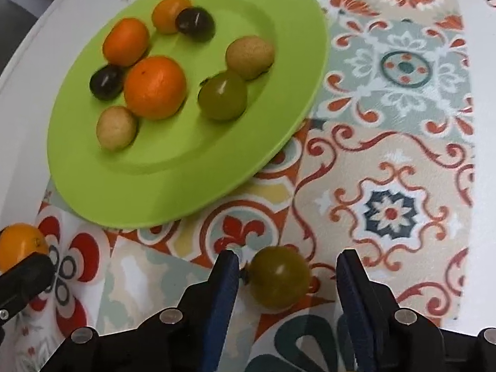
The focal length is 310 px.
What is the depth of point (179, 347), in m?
0.070
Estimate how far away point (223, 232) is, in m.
0.156
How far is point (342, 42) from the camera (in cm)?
18.9
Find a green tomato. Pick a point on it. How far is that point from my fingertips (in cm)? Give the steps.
Where the fingertips would meet: pixel (290, 259), depth ~ 12.9 cm
Green tomato: pixel (280, 277), depth ~ 12.1 cm
Forward = object depth - fingertip depth = 12.1 - 12.9 = -0.8 cm
Right of the fingertips ~ -0.4 cm
Down from the fingertips ~ 0.6 cm
Distance = sqrt(forward**2 + right**2 + down**2) = sqrt((-0.8)**2 + (-0.4)**2 + 0.6**2) = 1.1 cm
